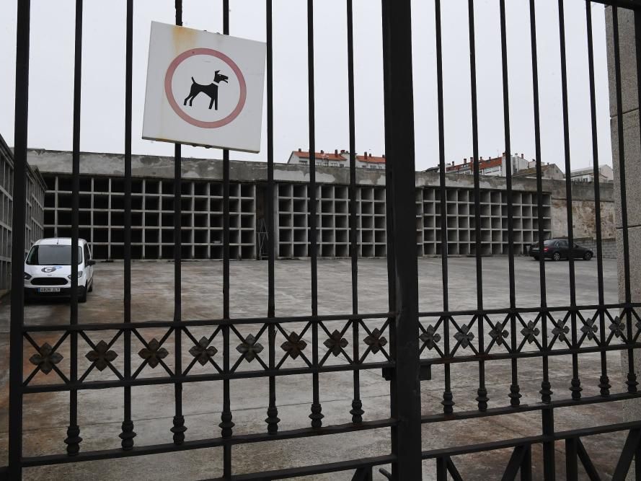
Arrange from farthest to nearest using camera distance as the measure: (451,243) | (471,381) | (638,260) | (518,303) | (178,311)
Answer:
(451,243) → (518,303) → (471,381) → (638,260) → (178,311)

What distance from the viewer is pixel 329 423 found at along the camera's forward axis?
3.50 metres

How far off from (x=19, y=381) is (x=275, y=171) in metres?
16.0

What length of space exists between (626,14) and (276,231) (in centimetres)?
1606

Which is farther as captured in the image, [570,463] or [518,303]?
[518,303]

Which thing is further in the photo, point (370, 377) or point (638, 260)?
point (370, 377)

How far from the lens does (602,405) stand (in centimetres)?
405

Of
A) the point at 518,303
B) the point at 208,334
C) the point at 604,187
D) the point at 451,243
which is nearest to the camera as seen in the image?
the point at 208,334

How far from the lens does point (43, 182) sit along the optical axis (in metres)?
15.0

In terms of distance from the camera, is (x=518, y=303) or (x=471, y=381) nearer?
(x=471, y=381)

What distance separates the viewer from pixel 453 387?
14.6 ft

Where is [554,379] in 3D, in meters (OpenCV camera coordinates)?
(2.24, 1.34, 4.83)

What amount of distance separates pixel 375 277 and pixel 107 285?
6.71 meters

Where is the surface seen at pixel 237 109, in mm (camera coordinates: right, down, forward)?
(-277, -436, 1652)

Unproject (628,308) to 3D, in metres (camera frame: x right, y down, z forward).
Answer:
(1.37, 0.30, 2.25)

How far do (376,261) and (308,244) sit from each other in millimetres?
2575

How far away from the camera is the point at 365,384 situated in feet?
15.2

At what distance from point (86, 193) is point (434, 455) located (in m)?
14.3

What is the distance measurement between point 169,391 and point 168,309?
4420 mm

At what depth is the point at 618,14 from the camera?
8.32 feet

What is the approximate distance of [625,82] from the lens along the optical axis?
246 cm

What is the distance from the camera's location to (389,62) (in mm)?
1793

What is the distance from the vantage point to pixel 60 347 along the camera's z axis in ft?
18.5
